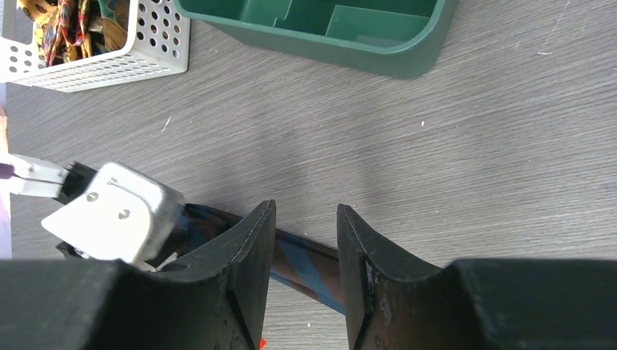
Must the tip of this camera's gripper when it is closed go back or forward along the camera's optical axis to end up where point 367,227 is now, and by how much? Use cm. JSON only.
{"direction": "back", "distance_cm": 3.8}

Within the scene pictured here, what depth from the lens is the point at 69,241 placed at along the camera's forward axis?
0.148 metres

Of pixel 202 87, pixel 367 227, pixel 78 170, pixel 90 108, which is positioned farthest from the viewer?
pixel 90 108

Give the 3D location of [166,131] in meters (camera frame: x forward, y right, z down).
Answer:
(0.399, -0.184, -0.056)

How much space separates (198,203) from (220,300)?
32.8 centimetres

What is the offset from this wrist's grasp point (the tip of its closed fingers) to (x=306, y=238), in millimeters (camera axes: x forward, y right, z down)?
(155, 0, 44)

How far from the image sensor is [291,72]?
322 mm

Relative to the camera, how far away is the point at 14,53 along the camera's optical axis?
1.456 feet

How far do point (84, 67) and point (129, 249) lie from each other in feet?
1.065

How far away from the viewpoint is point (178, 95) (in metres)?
0.392

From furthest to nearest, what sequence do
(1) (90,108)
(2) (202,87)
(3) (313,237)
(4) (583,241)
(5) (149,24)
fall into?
1. (1) (90,108)
2. (2) (202,87)
3. (5) (149,24)
4. (3) (313,237)
5. (4) (583,241)

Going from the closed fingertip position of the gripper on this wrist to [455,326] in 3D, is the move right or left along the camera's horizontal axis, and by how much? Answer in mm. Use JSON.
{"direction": "right", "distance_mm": 21}

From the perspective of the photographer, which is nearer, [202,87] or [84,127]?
[202,87]

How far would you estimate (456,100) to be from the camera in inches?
9.93

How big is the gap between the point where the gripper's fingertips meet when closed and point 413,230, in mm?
146

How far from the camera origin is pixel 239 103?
34.9 centimetres

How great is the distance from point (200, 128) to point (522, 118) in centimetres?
32.1

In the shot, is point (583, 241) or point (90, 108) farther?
point (90, 108)

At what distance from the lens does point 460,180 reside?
0.814 ft

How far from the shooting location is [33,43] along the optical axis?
1.506ft

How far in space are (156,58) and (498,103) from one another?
1.103ft

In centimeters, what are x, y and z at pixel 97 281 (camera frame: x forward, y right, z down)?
(3.3, -2.2, 1.1)

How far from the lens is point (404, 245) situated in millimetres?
265

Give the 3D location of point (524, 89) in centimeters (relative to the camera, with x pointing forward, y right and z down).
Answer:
(23.2, 15.9, -6.4)

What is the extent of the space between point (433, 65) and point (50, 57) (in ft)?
1.606

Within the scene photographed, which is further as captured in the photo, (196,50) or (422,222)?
(196,50)

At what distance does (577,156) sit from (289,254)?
237 mm
